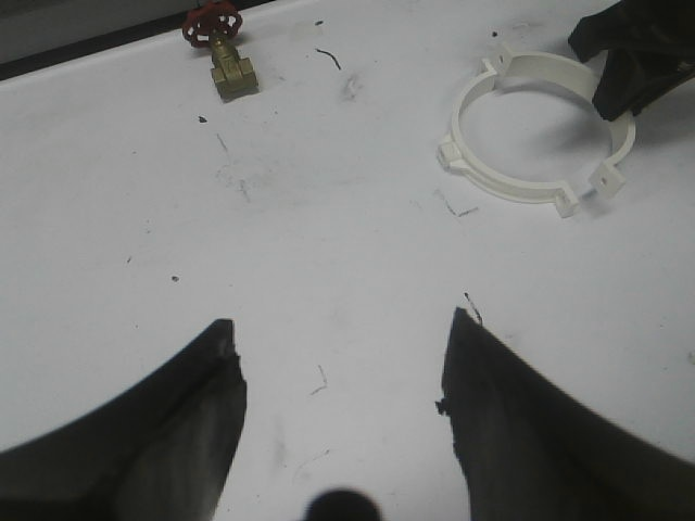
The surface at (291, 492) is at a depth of 31.4 cm.
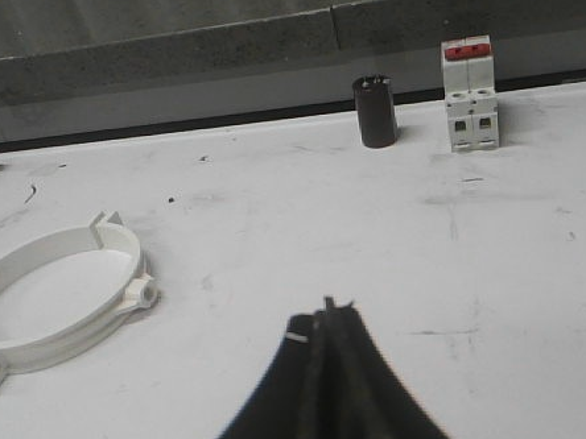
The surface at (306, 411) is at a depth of 8.1 cm.
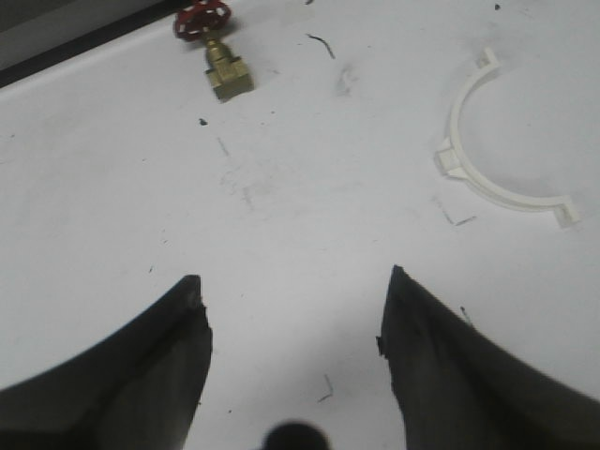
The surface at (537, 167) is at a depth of 35.6 cm.
